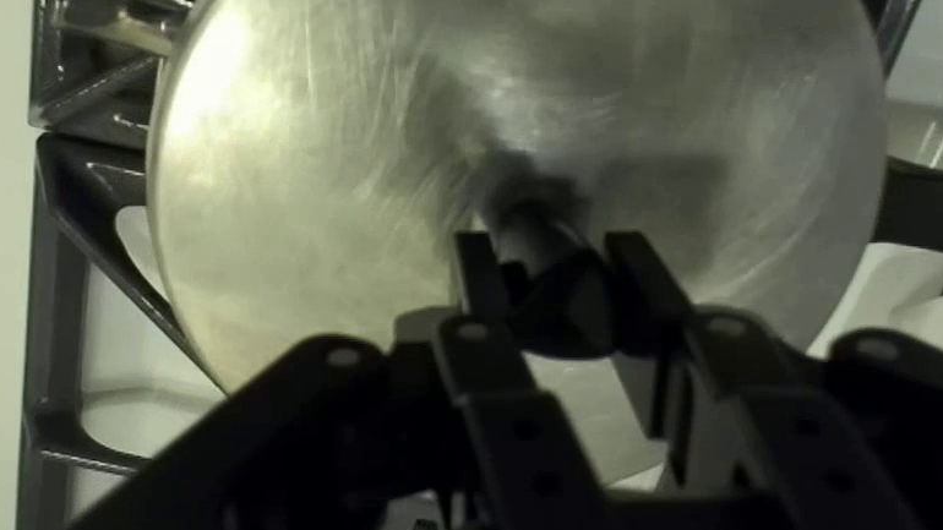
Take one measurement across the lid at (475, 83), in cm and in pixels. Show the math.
Physical size: about 14.3 cm
Endpoints: (153, 109), (877, 52)
Size in pixels = sqrt((877 - 153)^2 + (109 - 52)^2) = 726 px
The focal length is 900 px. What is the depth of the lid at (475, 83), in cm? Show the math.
Distance = focal length * physical size / size in pixels = 900 * 14.3 / 726 = 17.7 cm
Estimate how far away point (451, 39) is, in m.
0.17
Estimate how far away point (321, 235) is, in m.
0.18
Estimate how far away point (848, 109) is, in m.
0.18
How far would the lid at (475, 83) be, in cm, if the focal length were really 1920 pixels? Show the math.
Distance = focal length * physical size / size in pixels = 1920 * 14.3 / 726 = 37.8 cm
